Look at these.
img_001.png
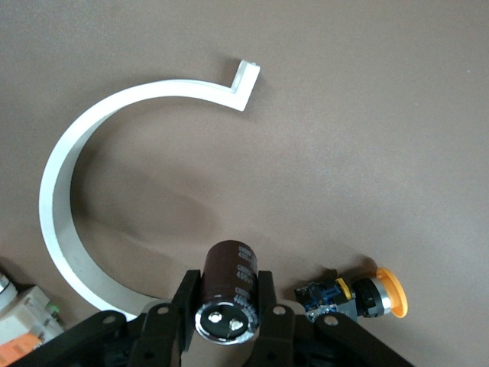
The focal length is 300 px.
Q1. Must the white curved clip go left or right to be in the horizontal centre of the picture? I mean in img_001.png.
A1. right

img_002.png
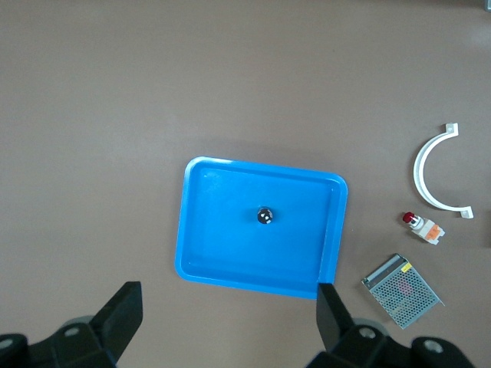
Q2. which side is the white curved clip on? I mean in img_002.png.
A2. right

